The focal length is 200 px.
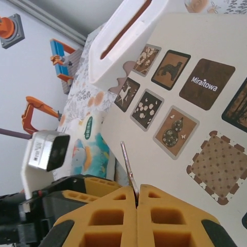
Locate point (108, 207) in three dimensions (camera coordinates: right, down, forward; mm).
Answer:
(-5, 30, 73)

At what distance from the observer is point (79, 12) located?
2.343ft

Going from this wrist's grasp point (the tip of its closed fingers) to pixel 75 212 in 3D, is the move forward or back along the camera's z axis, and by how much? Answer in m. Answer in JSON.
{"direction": "back", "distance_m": 0.023}

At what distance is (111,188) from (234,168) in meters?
0.17

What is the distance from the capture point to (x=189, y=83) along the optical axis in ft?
0.60

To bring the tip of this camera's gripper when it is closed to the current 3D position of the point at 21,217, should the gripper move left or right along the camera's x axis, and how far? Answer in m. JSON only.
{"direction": "left", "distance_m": 0.108}

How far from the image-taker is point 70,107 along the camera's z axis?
2.140 ft

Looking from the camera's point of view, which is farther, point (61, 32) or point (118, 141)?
point (61, 32)

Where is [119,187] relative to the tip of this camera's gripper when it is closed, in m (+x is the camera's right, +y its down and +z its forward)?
(-0.011, 0.050, 0.174)

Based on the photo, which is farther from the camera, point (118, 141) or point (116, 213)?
point (118, 141)

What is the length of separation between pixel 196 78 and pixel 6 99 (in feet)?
2.16

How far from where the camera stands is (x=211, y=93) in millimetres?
160

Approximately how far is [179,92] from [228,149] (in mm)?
73

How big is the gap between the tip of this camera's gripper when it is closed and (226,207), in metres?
0.07

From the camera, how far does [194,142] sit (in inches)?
6.24

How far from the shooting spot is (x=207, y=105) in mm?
160

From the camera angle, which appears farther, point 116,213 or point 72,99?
point 72,99

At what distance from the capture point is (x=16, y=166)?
681 mm

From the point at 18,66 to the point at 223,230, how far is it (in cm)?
76.5

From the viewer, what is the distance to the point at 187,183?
0.502ft

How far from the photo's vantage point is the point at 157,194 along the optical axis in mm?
81

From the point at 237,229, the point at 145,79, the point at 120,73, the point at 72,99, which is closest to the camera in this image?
the point at 237,229

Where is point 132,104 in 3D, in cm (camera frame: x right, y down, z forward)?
(1.0, -2.2, 24.2)

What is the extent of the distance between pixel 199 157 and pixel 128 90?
13.8 centimetres

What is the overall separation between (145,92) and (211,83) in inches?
3.24

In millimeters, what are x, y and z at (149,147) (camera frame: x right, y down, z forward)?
(26, 23, 198)

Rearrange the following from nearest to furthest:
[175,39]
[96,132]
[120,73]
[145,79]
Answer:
[175,39], [145,79], [120,73], [96,132]
